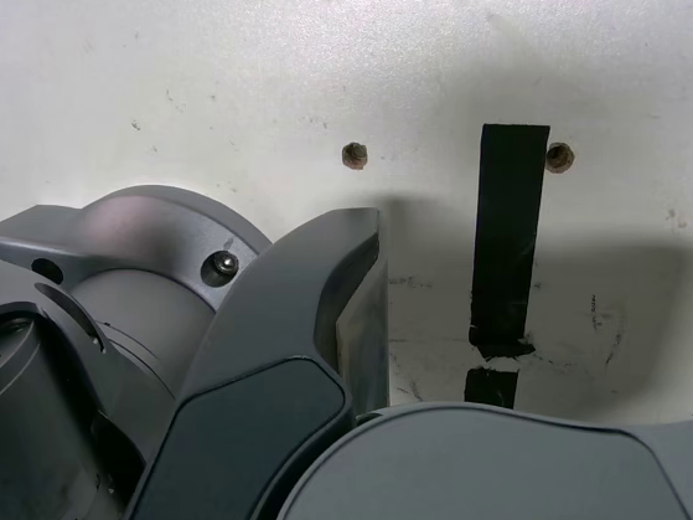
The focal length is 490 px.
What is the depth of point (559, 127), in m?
0.144
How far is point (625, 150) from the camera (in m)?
0.143
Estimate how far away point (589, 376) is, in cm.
18.4
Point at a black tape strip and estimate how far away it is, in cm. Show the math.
Pixel: (512, 149)
Edge pixels: (476, 240), (534, 243)
Span in the image = √((534 - 476)² + (243 - 240)²) = 58 px
Actual span ≈ 1.9 cm
Depth = focal length · actual span / span in the image = 490 · 1.9 / 58 = 16.1 cm
